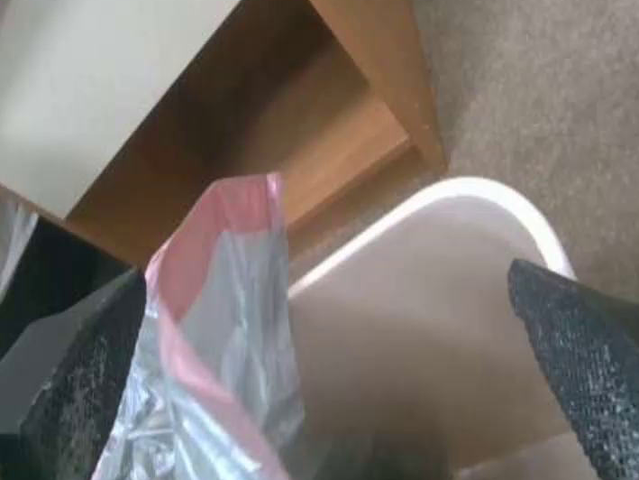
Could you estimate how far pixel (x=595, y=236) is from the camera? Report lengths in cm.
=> 41.1 cm from the camera.
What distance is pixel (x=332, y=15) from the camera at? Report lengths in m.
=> It's 0.392 m away.
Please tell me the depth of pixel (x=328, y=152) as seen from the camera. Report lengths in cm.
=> Roughly 58.4 cm from the viewpoint.
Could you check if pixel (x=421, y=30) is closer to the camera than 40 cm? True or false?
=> False
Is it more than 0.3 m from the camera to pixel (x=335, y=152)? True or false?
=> True
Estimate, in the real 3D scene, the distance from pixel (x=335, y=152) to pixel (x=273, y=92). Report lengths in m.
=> It's about 0.189 m.
